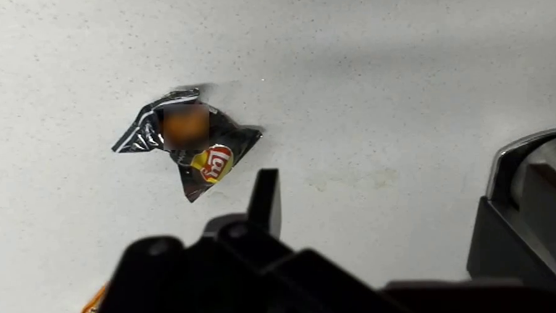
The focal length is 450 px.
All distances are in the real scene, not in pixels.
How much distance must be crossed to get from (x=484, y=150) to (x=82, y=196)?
1.857 ft

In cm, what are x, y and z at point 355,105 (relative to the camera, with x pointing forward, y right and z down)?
(58.5, 10.3, -6.8)

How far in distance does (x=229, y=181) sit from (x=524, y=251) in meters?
0.411

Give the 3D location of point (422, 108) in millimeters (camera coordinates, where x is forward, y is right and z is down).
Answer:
(597, 197, -65)

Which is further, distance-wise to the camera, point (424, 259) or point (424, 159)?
point (424, 259)

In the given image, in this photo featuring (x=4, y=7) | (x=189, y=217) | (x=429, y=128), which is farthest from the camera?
(x=189, y=217)

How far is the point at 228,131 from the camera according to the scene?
1.838 ft

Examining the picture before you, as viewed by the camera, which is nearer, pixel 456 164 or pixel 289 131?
pixel 289 131

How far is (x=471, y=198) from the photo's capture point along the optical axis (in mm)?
692

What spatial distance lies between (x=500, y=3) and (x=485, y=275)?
16.64 inches

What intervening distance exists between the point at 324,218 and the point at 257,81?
24.8 cm

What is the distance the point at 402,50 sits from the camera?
0.548 m

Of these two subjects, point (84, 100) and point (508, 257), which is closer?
point (84, 100)

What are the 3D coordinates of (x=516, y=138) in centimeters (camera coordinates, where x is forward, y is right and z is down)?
(63.7, 35.2, -2.6)

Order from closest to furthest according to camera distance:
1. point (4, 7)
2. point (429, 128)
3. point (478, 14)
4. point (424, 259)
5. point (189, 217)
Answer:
point (4, 7), point (478, 14), point (429, 128), point (189, 217), point (424, 259)

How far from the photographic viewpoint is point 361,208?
2.239ft

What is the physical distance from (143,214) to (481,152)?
494mm

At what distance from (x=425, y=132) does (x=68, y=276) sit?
559mm

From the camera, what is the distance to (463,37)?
54.5 cm

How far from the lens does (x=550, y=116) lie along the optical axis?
0.621 meters

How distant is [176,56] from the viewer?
0.531 m

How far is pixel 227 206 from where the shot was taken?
0.656 metres

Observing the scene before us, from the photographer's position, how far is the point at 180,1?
0.497 m
